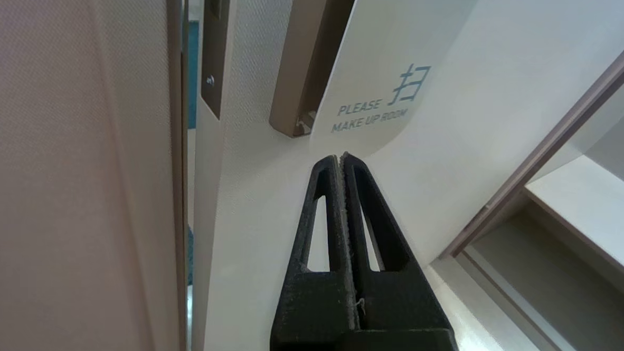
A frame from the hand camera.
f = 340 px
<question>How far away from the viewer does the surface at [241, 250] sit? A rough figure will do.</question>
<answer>About 13 inches.</answer>
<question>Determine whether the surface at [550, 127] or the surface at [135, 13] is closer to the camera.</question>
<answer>The surface at [135, 13].</answer>
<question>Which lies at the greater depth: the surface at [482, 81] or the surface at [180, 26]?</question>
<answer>The surface at [482, 81].</answer>
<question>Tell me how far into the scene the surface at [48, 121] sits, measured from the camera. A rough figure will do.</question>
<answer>About 8 inches.</answer>
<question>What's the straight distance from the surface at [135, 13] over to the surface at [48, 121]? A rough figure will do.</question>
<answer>About 3 inches.</answer>
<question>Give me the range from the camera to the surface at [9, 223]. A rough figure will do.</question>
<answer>About 9 inches.</answer>
